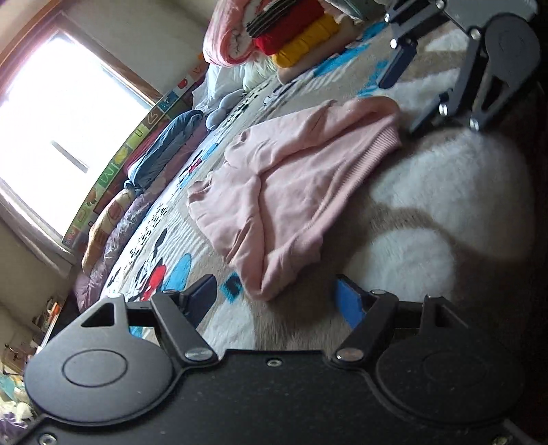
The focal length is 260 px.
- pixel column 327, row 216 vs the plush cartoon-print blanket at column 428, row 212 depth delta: 4.7 cm
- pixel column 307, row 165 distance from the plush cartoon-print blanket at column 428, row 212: 12.9 cm
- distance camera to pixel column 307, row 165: 22.9 cm
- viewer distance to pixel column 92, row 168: 151.7 cm
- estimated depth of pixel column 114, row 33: 129.7 cm
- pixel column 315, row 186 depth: 19.6 cm
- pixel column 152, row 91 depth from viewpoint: 156.6 cm
